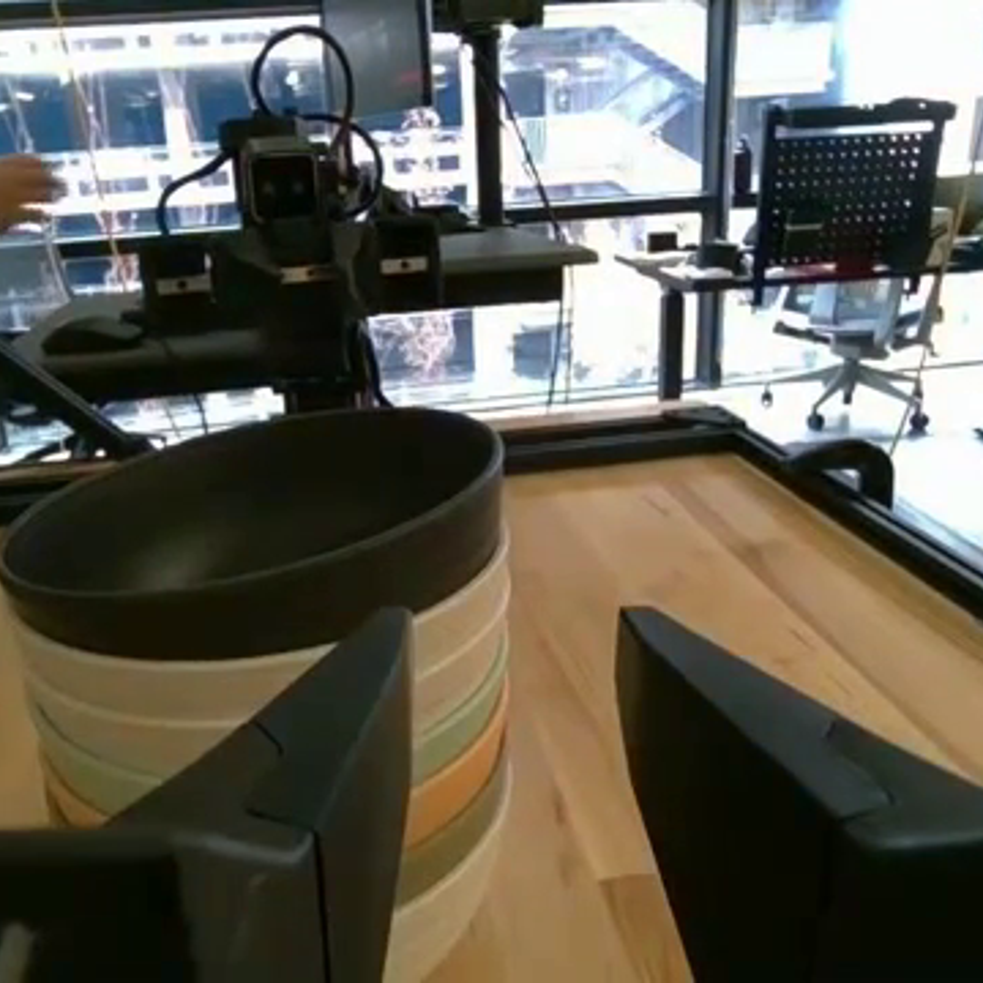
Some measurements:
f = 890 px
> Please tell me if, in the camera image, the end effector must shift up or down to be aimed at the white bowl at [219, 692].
Down.
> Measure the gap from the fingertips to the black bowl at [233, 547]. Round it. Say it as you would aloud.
Nine inches.
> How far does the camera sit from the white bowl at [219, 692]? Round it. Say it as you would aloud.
Eight inches.
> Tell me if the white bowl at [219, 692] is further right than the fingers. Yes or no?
No.
